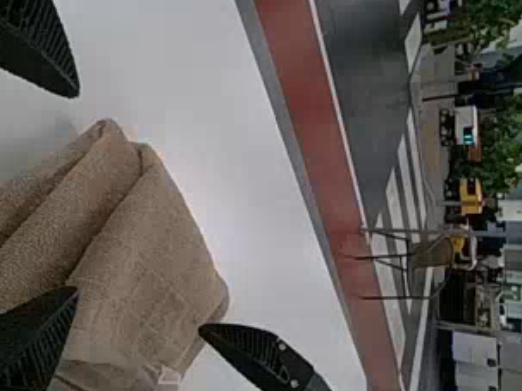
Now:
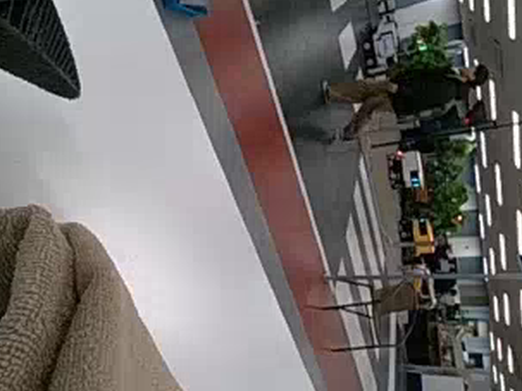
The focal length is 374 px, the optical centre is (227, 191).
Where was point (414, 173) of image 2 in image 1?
[468, 129]
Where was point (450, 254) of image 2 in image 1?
[499, 217]
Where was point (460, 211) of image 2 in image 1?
[516, 171]
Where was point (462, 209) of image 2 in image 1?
[518, 170]
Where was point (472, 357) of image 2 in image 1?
[511, 322]
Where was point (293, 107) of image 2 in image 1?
[341, 55]
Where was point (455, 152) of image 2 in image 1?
[518, 108]
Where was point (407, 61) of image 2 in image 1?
[473, 4]
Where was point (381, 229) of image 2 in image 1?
[424, 185]
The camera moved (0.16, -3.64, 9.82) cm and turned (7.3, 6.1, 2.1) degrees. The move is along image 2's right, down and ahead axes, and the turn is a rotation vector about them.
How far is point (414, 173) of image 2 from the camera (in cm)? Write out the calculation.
In image 1: (468, 129)
Lens distortion: small
Without the rotation = (468, 129) rotated by (-7.3, -6.1, -2.1) degrees = (411, 172)
Shift in x = 411 − 414 = -3 px, too small to triangulate
Depth ≈ 768.0 cm
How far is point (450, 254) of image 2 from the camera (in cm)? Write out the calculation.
In image 1: (499, 217)
Lens distortion: small
Without the rotation = (499, 217) rotated by (-7.3, -6.1, -2.1) degrees = (447, 253)
Shift in x = 447 − 450 = -3 px, too small to triangulate
Depth ≈ 786.4 cm
